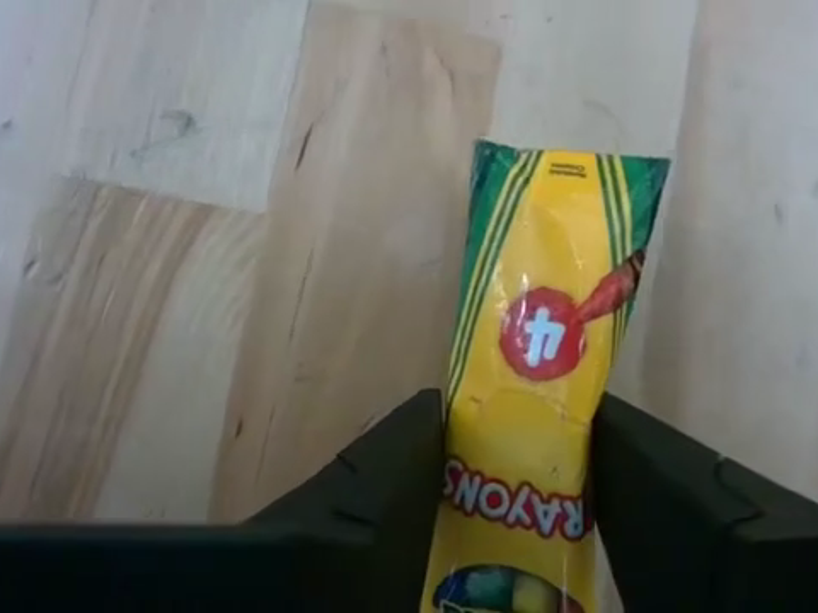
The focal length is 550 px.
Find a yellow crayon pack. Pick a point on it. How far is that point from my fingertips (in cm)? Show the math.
Where the fingertips would meet: pixel (514, 408), depth ≈ 11.0 cm
Yellow crayon pack: pixel (563, 203), depth ≈ 9.2 cm
Forward = object depth − fingertip depth = 9.2 − 11.0 = -1.8 cm
Right of the fingertips ≈ 0.7 cm
Down from the fingertips ≈ -3.7 cm
Straight-line distance = √(forward² + right² + down²) = √((-1.8)² + 0.7² + (-3.7)²) = 4.2 cm
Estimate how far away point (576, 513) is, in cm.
9.0
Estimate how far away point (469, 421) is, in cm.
9.2
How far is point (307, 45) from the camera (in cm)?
11.7
